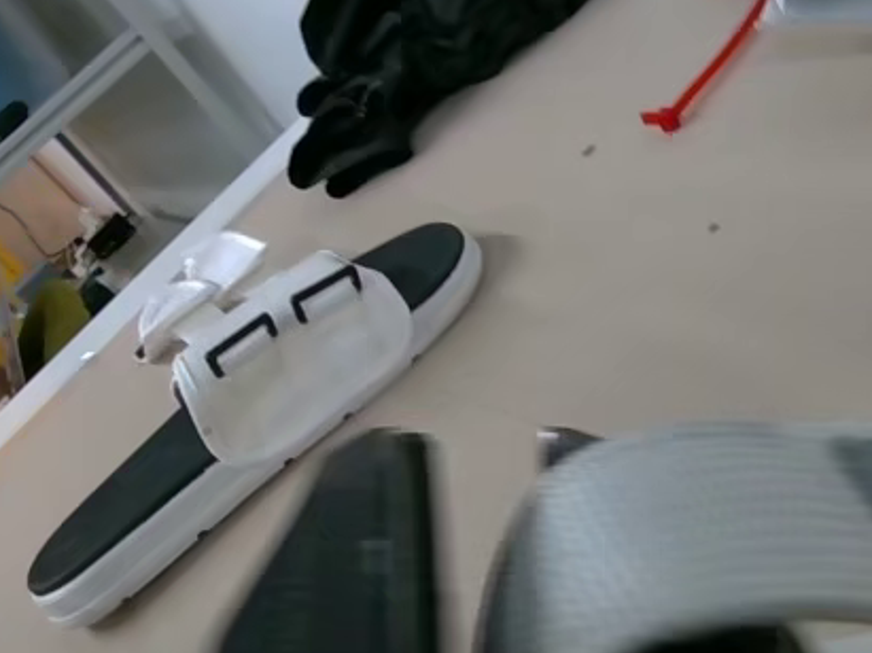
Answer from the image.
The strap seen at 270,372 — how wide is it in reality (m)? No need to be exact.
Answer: 0.07 metres.
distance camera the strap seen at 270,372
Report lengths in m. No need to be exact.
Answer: 0.35 metres.
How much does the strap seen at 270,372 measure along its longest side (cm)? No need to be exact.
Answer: 10 centimetres.
